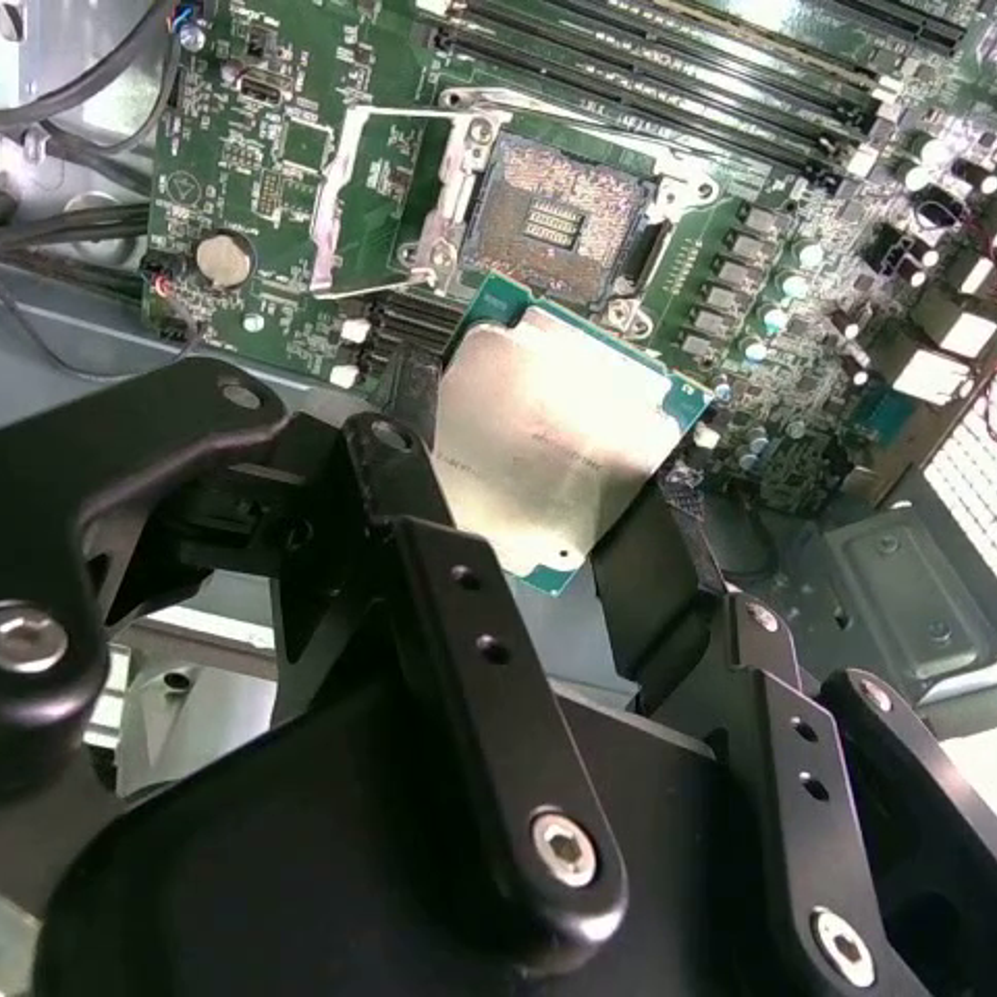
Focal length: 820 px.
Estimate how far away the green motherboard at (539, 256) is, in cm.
30.6
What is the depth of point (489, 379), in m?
0.140
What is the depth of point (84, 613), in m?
0.067
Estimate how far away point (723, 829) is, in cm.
8.1
